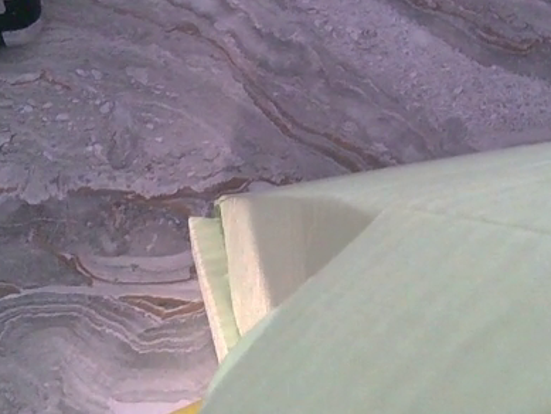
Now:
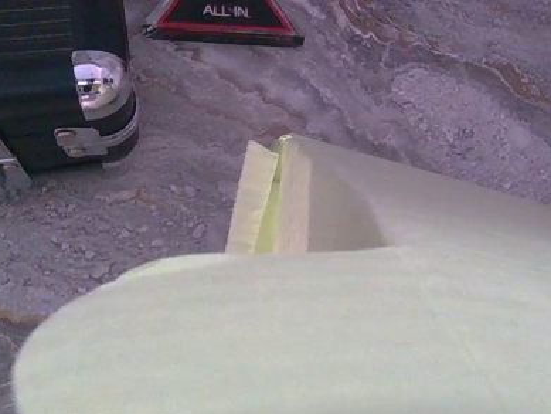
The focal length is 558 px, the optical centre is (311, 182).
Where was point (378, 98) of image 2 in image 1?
[284, 5]
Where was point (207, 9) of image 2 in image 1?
out of view
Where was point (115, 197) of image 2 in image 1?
[18, 78]
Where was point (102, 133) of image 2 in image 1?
out of view
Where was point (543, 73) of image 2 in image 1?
out of view
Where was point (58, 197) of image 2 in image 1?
out of view
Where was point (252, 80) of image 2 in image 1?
out of view
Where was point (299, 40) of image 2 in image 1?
out of view
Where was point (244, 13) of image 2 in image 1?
out of view
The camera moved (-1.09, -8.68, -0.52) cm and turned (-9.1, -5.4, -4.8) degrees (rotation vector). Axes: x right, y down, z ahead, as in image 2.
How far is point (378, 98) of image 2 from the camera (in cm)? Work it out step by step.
In image 1: (284, 5)
Lens distortion: small
With the camera's turn undone = (284, 5) rotated by (9.1, 5.4, 4.8) degrees = (356, -98)
Parallax in y = -98 - 98 = -196 px
Pixels from centre = -98 - 182 = -280 px
Depth = (focal length × move down - pixels from centre × move ahead) / parallax = (558 × (-8.68) - (-280) × (-0.52)) / (-196) = (-4843.44 - 145.6) / (-196) = -4989.04 / (-196) = 25.5 cm
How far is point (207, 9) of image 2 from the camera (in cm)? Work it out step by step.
In image 1: out of view, so can't triangulate
Depth by eye ≈ 24.4 cm
